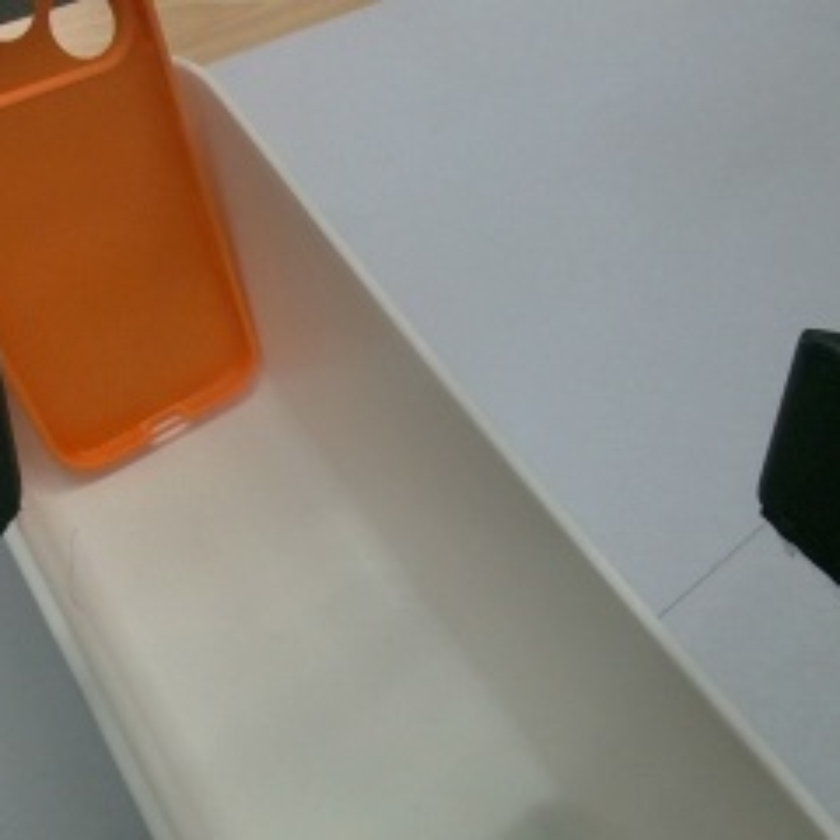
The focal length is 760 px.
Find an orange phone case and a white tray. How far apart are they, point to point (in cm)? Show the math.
Orange phone case: pixel (71, 264), depth ≈ 21.5 cm
White tray: pixel (386, 579), depth ≈ 23.5 cm
Offset in the image plane ≈ 13.0 cm
Depth offset = 23.5 − 21.5 = 2.0 cm
Straight-line distance = √(offset in the image plane² + depth offset²) = √(13.0² + 2.0²) = 13.2 cm
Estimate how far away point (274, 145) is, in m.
0.33
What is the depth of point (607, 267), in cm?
31.1
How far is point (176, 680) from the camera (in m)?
0.21
